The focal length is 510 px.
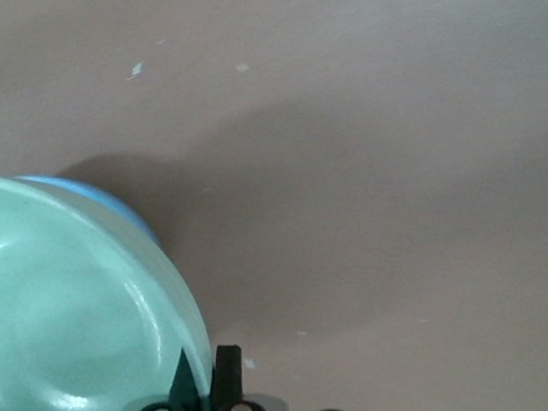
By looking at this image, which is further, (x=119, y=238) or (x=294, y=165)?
(x=294, y=165)

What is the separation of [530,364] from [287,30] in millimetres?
234

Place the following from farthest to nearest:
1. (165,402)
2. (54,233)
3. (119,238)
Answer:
(54,233) > (119,238) > (165,402)

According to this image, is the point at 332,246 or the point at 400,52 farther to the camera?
the point at 332,246

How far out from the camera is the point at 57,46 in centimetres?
26.8

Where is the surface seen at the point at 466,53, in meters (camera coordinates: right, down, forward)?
(0.100, -0.079, 0.264)

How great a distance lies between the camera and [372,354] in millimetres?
303

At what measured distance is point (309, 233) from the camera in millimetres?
288

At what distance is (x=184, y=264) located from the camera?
0.293 m

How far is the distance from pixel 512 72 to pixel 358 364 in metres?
0.184

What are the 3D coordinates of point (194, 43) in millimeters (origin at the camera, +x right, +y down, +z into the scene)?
(-43, -87, 267)

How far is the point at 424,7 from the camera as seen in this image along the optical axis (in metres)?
0.260

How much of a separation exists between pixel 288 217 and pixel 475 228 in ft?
0.340

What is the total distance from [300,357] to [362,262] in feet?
0.227

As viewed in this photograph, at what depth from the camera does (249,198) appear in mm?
285

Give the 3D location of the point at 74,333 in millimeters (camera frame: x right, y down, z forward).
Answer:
(-79, 51, 198)

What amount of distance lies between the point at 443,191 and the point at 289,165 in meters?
0.085

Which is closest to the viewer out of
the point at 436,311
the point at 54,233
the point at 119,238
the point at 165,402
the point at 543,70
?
the point at 165,402

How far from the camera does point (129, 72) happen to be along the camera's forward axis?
0.888ft

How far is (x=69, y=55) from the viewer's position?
26.9cm

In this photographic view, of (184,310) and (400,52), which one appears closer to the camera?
(184,310)

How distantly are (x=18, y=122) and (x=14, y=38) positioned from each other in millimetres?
47

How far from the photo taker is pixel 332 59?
267mm
